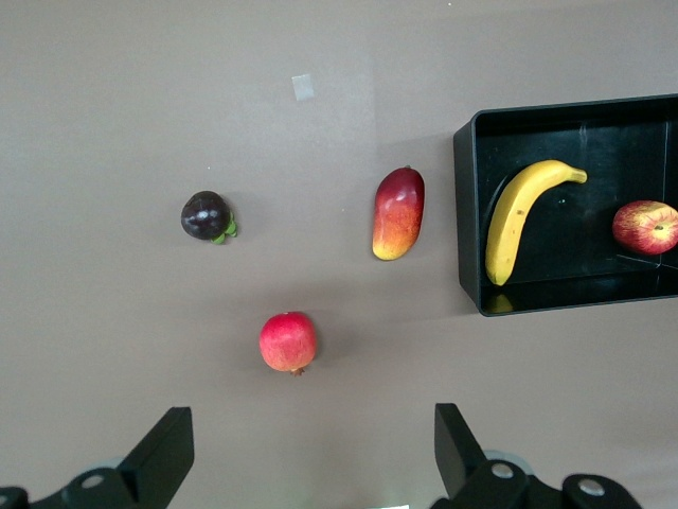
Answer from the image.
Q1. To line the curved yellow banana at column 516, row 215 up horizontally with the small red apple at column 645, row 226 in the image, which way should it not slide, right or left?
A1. left

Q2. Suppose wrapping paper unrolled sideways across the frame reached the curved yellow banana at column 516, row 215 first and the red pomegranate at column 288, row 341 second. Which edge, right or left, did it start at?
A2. right

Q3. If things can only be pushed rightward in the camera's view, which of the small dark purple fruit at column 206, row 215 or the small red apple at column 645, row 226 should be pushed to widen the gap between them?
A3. the small red apple

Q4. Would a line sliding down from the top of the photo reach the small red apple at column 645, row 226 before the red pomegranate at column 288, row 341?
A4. yes

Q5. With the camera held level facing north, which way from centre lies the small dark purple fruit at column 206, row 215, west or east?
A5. west

